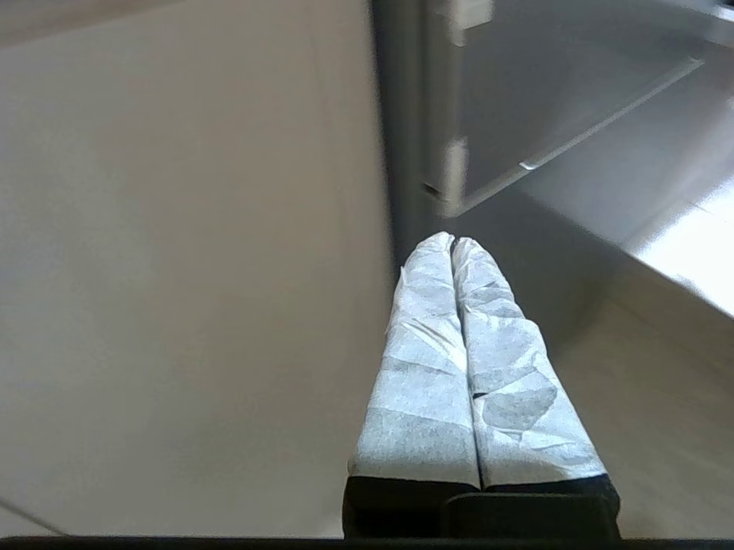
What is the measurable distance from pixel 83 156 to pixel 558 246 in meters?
0.734

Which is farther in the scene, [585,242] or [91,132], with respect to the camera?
[585,242]

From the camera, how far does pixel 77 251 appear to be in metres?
0.432

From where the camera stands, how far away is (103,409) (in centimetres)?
55.0

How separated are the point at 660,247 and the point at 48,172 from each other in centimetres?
167.3

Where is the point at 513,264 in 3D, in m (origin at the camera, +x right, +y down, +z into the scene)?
(0.235, -0.018, 0.795)

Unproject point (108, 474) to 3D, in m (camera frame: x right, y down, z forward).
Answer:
(-0.303, 0.236, 0.617)

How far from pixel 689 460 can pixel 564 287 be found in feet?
1.911

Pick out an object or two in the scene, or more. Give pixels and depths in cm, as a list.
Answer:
- pale cabinet wall (146, 228): 45.8 cm

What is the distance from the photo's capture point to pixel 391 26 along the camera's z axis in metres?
0.494

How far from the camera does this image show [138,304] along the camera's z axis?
500 millimetres

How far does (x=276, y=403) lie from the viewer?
0.755 meters

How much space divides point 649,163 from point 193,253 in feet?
2.777

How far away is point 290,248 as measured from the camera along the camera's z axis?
23.05 inches

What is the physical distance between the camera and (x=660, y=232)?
1.607m

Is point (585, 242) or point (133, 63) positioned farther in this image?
point (585, 242)

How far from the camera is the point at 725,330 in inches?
54.05

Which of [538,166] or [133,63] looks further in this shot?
[538,166]
